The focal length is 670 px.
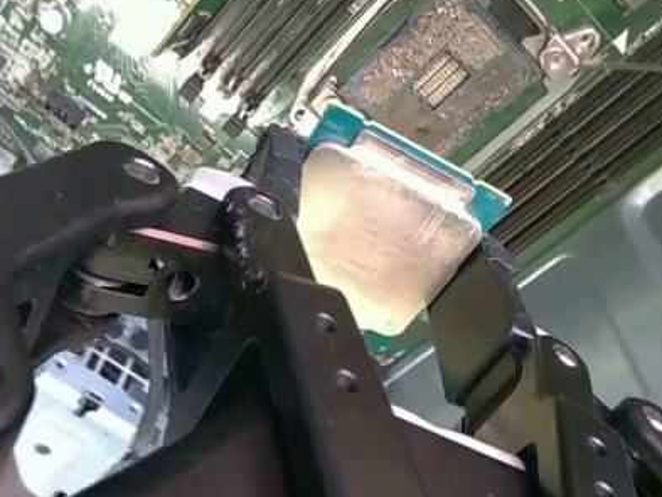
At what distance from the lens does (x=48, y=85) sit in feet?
0.855

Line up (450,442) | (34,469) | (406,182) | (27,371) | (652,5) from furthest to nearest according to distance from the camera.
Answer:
(34,469) > (652,5) > (406,182) > (450,442) > (27,371)

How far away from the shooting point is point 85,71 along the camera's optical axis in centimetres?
25.8

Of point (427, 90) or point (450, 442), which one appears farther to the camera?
point (427, 90)

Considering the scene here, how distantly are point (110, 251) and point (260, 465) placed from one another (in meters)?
0.047

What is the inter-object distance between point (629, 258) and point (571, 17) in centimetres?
9.2

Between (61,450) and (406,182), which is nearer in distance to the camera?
(406,182)

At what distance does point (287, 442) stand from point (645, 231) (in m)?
0.227

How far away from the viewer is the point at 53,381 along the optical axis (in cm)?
23.6

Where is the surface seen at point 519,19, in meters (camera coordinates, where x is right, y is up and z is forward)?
(0.068, 0.082, 0.239)

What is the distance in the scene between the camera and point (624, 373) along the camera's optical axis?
0.224 metres

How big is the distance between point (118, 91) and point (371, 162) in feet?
0.527

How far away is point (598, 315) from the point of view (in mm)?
249

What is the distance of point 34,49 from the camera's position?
25.4 centimetres

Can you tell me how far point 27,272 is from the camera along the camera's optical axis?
0.079 m

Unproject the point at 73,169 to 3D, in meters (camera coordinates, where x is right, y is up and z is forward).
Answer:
(-0.037, 0.011, 0.096)

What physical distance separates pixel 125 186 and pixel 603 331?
0.197m

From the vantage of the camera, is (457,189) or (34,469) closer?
(457,189)

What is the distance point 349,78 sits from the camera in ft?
0.827

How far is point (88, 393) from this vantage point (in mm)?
242

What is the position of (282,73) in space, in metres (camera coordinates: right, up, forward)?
(-0.018, 0.066, 0.252)

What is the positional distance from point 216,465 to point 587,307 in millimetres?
218

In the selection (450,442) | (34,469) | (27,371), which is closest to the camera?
(27,371)
